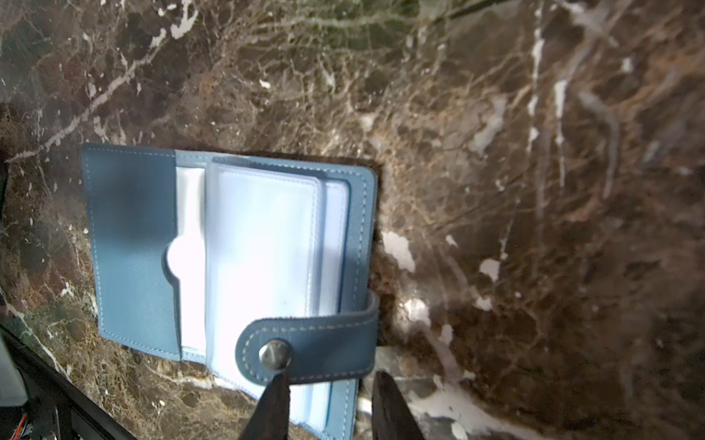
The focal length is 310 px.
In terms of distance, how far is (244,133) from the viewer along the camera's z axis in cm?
13.3

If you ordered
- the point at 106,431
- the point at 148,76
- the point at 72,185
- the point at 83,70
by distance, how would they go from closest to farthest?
the point at 148,76 < the point at 83,70 < the point at 72,185 < the point at 106,431

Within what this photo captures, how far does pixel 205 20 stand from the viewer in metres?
0.136

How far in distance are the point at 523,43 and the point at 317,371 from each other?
0.340 feet

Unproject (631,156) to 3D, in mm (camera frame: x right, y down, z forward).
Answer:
(66, -14, 80)

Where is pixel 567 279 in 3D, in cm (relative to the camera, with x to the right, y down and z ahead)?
(5.7, 1.5, 8.8)

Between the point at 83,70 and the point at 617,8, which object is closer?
the point at 617,8

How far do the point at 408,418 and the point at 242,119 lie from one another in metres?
0.120

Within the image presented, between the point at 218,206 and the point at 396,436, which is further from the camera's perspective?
the point at 218,206

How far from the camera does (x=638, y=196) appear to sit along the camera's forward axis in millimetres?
80

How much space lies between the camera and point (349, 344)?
9.6 centimetres

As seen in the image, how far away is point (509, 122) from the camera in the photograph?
0.294 feet

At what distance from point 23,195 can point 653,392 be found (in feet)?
1.396

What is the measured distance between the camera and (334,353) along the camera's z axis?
94 millimetres

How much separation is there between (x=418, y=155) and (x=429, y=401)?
78 mm

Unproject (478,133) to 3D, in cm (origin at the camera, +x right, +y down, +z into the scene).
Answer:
(3.6, -2.4, 9.3)

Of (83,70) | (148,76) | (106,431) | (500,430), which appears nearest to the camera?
(500,430)

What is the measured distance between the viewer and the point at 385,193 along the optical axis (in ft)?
0.354

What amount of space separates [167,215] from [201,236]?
0.019 metres

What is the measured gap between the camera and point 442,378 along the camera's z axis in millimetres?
107

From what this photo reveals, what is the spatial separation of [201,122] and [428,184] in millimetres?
112

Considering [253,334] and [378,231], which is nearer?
[253,334]

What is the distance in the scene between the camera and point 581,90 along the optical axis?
3.23 inches
